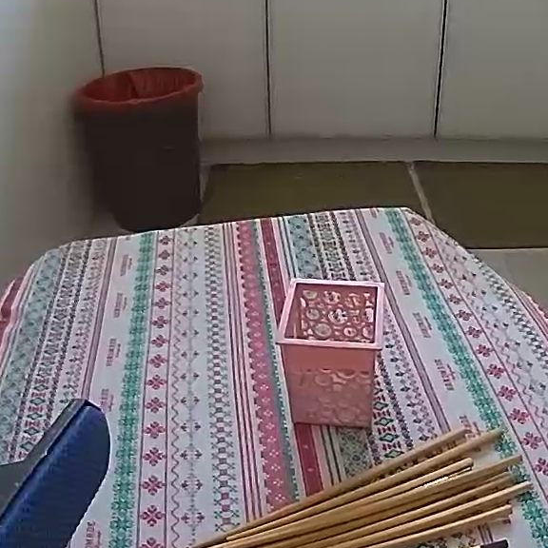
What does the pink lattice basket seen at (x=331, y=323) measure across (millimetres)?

70 millimetres

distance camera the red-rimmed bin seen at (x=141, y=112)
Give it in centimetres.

103.9 centimetres

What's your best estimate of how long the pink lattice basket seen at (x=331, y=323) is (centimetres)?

11.8 centimetres

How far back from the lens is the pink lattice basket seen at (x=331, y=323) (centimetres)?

49.3 centimetres

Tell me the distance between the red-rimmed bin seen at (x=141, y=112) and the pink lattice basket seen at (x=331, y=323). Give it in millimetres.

735 millimetres

